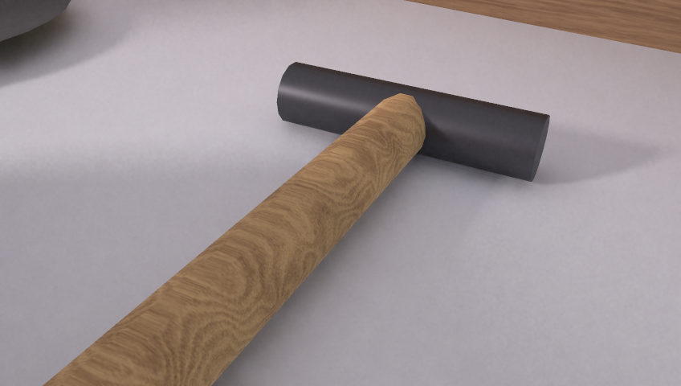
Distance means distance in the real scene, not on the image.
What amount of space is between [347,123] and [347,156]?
0.06 meters

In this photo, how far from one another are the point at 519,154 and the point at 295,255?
0.362 ft

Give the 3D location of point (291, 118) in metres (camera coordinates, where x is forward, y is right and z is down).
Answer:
(0.284, -0.022, -0.032)

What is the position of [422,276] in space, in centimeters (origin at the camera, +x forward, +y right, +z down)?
(19.9, 2.5, 2.5)

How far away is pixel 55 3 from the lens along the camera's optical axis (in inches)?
15.40

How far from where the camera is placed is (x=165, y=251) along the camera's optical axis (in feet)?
0.67

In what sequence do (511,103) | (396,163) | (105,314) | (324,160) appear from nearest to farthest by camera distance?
(105,314) → (324,160) → (396,163) → (511,103)

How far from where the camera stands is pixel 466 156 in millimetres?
253

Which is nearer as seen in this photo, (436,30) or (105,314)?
(105,314)

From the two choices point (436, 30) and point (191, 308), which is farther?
point (436, 30)

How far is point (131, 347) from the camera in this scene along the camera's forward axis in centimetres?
13.1

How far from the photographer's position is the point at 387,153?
0.23m

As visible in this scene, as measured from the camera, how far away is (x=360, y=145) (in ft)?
0.72

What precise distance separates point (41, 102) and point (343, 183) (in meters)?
0.17

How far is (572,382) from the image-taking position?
0.16 m

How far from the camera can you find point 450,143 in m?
0.25

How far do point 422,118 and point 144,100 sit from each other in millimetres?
136
